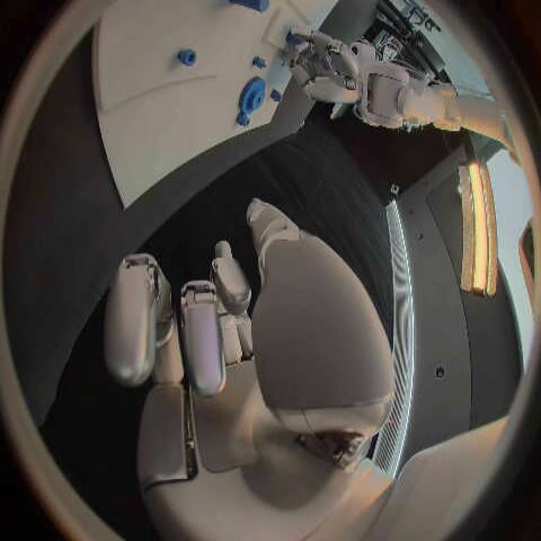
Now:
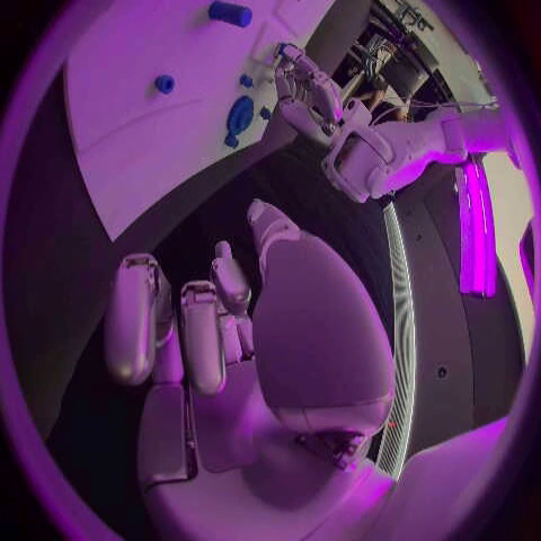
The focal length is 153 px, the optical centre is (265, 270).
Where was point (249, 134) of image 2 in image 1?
[260, 115]
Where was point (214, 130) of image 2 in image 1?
[228, 107]
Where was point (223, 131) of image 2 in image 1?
[235, 109]
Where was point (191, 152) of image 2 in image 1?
[204, 126]
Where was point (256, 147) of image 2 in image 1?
[266, 129]
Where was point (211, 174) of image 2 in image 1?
[220, 153]
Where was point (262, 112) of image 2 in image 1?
[272, 94]
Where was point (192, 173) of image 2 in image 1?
[203, 147]
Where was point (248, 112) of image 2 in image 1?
[260, 92]
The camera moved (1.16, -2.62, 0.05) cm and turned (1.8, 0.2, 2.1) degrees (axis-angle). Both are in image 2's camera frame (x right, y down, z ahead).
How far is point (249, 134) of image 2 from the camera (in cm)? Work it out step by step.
In image 1: (260, 115)
Lens distortion: too large to triangulate
Estimated depth ≈ 30.4 cm
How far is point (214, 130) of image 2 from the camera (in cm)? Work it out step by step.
In image 1: (228, 107)
Lens distortion: too large to triangulate
Estimated depth ≈ 20.0 cm
